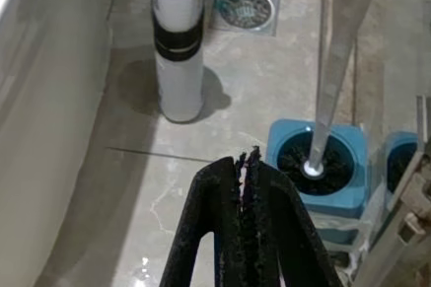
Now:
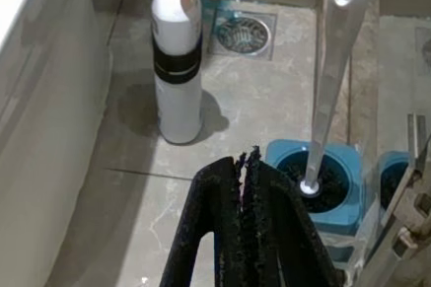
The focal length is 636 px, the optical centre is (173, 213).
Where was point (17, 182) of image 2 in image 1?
[14, 164]
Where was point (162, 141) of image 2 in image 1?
[163, 120]
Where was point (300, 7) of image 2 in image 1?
out of view
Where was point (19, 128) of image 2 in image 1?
[14, 110]
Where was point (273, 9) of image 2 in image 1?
out of view
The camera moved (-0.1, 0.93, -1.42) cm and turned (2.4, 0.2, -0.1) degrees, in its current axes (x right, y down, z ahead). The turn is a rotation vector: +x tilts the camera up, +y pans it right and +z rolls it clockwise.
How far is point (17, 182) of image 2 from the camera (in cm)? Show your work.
In image 1: (14, 164)
Lens distortion: small
Without the rotation = (14, 164) rotated by (-2.4, -0.2, 0.1) degrees = (12, 190)
Disparity in y = 190 - 182 = 8 px, too small to triangulate
Estimated depth ~ 69.1 cm
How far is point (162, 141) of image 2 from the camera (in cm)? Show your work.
In image 1: (163, 120)
Lens distortion: small
Without the rotation = (163, 120) rotated by (-2.4, -0.2, 0.1) degrees = (161, 147)
Disparity in y = 147 - 141 = 6 px, too small to triangulate
Estimated depth ~ 90.6 cm
